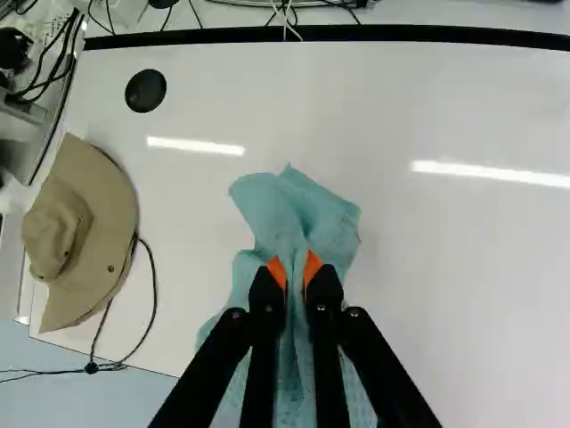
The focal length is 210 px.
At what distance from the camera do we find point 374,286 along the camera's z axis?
32.3 centimetres

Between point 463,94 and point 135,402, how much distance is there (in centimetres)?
190.2

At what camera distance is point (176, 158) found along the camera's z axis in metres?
0.38

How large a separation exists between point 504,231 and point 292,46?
45.5 cm

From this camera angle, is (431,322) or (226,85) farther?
(226,85)

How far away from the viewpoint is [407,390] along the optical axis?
0.09m

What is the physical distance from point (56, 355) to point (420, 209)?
6.826 ft

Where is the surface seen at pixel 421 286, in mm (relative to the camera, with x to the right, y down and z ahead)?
(190, 94, 315)

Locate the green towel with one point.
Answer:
[294, 218]

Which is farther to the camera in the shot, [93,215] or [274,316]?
[93,215]

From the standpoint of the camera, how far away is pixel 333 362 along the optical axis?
0.319 ft

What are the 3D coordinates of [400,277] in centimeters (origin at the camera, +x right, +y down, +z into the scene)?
(16.0, 8.2, 31.9)

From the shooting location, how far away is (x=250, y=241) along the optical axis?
35.2 cm

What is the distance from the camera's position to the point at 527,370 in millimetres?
283

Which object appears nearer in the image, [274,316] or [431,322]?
[274,316]

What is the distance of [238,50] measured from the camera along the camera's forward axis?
0.39 m

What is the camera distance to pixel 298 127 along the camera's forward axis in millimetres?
359

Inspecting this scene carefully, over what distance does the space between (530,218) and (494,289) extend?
117mm
